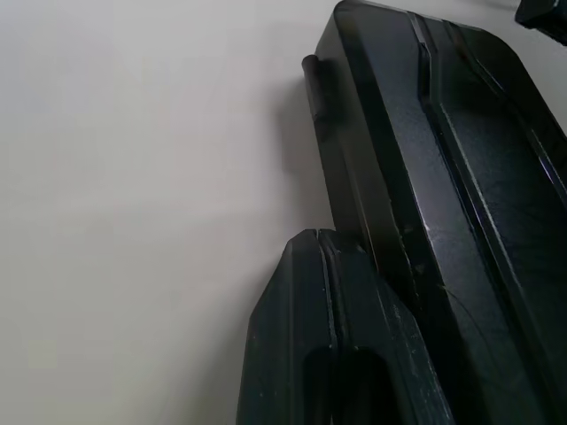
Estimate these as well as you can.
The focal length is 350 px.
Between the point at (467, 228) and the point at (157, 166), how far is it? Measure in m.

They're about 0.082 m apart.

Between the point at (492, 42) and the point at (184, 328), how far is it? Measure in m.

They're about 0.139 m apart.

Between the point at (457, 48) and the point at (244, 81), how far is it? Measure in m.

They're about 0.073 m apart.

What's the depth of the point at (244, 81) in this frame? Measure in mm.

Roughly 125 mm from the viewpoint.

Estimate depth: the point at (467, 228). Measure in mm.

It's roughly 78 mm from the lens.

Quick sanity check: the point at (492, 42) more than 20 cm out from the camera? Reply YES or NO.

NO

